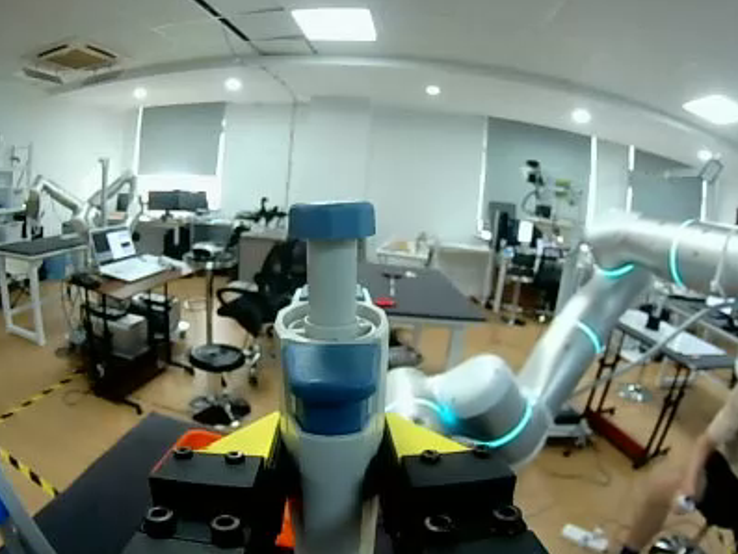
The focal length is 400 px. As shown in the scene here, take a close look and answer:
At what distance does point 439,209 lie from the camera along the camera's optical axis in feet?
17.046

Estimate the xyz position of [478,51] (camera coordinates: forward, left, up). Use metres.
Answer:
(2.926, -0.992, 1.930)

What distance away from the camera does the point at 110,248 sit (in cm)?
195.4

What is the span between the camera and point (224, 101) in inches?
197.79

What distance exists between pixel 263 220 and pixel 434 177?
2.301 metres

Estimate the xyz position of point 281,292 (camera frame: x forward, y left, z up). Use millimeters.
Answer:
(2656, 594, -110)

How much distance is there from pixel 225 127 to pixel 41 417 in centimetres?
466.2

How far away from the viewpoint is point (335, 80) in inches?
157.41

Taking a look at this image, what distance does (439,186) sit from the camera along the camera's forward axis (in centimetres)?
514.1

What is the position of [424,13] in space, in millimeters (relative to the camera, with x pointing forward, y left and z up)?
(2354, -444, 1866)

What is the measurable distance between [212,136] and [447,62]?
353.8cm

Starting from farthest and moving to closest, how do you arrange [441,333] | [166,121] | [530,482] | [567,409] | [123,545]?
[166,121] → [441,333] → [567,409] → [530,482] → [123,545]

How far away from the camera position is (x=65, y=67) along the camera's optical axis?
2.900 metres

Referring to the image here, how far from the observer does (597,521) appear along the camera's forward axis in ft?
4.496

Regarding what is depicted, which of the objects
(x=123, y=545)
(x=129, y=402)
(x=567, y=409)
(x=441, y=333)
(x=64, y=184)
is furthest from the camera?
(x=64, y=184)

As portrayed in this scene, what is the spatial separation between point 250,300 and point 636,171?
5388 millimetres

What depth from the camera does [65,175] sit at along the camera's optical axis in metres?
4.074

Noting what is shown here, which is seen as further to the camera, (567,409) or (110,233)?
(567,409)

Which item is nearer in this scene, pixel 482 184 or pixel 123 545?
pixel 123 545

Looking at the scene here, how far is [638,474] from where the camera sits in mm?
1668

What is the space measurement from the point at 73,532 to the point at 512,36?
135.34 inches

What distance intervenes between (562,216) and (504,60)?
1.794 metres

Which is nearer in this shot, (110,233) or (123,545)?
(123,545)
